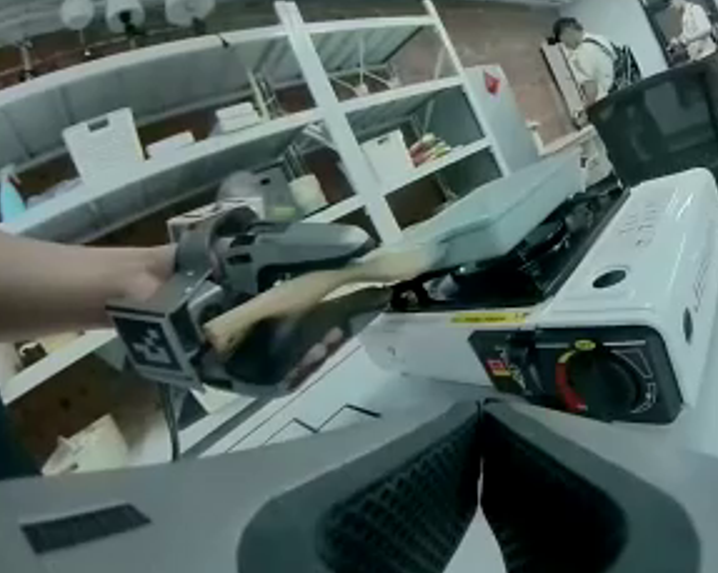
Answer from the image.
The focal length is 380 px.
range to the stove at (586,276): 0.22 m
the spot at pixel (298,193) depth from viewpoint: 1.70 m
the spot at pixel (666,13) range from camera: 2.88 m
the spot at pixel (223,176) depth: 1.90 m
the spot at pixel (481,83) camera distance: 2.14 m
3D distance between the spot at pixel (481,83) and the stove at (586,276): 2.41 m
